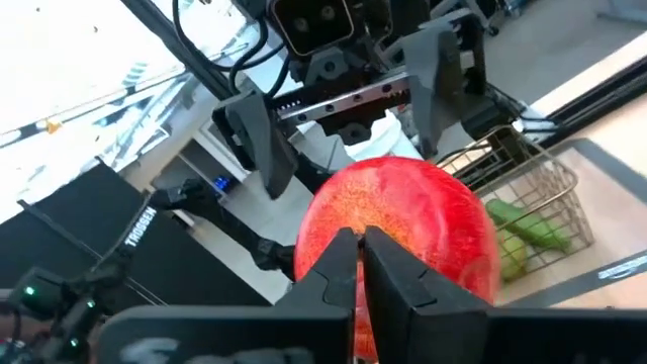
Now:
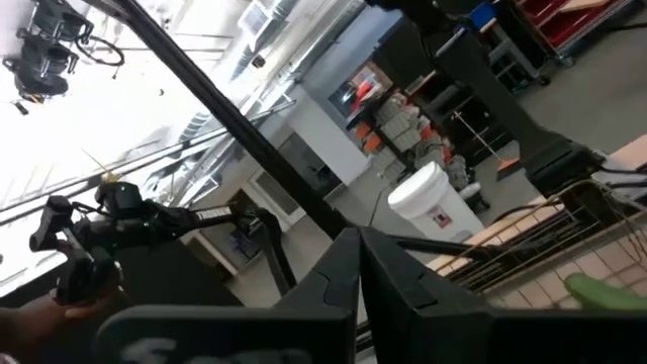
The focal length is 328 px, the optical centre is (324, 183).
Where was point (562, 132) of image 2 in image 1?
[503, 83]
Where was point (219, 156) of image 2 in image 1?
[167, 104]
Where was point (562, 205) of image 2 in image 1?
[489, 147]
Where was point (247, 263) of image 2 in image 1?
hidden
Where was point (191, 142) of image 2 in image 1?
[135, 87]
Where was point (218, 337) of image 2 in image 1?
on the gripper
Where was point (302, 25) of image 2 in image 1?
out of view
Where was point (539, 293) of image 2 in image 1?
hidden
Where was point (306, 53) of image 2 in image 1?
out of view
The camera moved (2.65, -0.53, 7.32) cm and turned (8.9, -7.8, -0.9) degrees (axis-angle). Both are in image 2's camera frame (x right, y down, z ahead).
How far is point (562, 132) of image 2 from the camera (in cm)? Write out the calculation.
In image 1: (503, 83)
Lens distortion: small
Corrected for the turn = (503, 83) rotated by (-8.9, 7.8, 0.9) degrees = (559, 134)
Shift in x = 559 - 562 = -3 px, too small to triangulate
Estimated depth ≈ 252.1 cm
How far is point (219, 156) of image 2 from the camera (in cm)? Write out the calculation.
In image 1: (167, 104)
Lens distortion: small
Corrected for the turn = (167, 104) rotated by (-8.9, 7.8, 0.9) degrees = (223, 157)
Shift in x = 223 - 219 = 4 px, too small to triangulate
Estimated depth ≈ 491.4 cm
